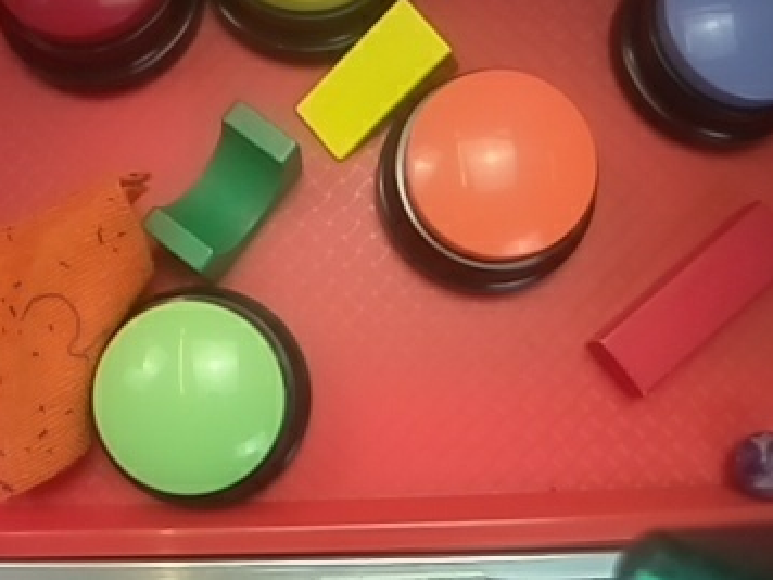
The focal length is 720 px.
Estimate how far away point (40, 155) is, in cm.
29.4
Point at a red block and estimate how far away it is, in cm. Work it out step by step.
Position in the image: (698, 296)
Edges: (671, 270), (721, 327)
Size in the image = √((721 − 671)² + (327 − 270)²) = 76 px
Real size ≈ 3.1 cm
Distance = focal length × real size ÷ size in the image = 720 × 3.1 ÷ 76 = 29.4 cm
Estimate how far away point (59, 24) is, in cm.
26.8
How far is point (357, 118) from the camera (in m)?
0.285
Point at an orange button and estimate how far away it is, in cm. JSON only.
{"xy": [498, 166], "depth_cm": 26.1}
